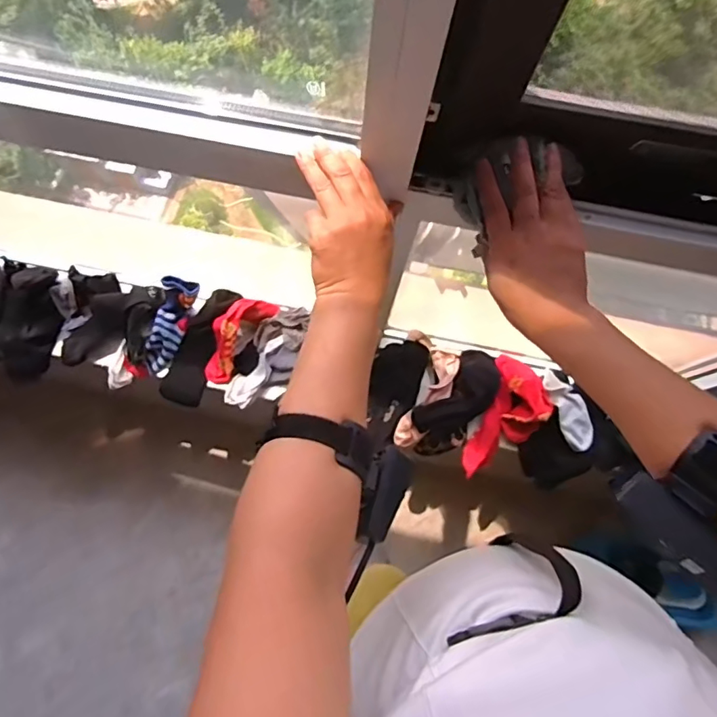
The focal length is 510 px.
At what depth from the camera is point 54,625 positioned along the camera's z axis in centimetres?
137.3

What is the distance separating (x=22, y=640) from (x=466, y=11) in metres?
1.61

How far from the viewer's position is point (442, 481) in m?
1.39

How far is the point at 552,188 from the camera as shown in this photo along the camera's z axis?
0.45 meters

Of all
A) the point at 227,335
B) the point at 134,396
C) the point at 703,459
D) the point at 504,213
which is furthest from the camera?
the point at 134,396

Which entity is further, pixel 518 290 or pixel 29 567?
pixel 29 567

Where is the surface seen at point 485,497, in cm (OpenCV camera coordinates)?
(32.4, 34.9, 138.1)

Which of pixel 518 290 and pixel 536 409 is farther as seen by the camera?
pixel 536 409

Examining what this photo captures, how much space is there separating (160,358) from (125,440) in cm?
50.8

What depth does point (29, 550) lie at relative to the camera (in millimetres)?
1386

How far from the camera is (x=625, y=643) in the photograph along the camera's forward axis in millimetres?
360

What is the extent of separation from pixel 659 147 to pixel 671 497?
30.0cm

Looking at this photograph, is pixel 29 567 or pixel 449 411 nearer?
pixel 449 411

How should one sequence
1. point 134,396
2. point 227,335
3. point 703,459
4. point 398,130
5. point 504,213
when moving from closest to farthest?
point 703,459 → point 398,130 → point 504,213 → point 227,335 → point 134,396

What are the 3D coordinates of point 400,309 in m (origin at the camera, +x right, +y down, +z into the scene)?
(0.083, -0.104, 1.026)

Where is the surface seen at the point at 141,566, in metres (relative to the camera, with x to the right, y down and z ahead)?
(-0.553, 0.520, 1.350)

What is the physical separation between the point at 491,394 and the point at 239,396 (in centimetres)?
46.0

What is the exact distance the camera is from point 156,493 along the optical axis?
1.36 m

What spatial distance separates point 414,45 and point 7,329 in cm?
96.7

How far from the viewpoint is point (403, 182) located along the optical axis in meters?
0.47

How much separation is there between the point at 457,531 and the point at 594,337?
1.08 meters

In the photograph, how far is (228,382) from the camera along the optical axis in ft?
3.19

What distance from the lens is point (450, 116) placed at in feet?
1.44
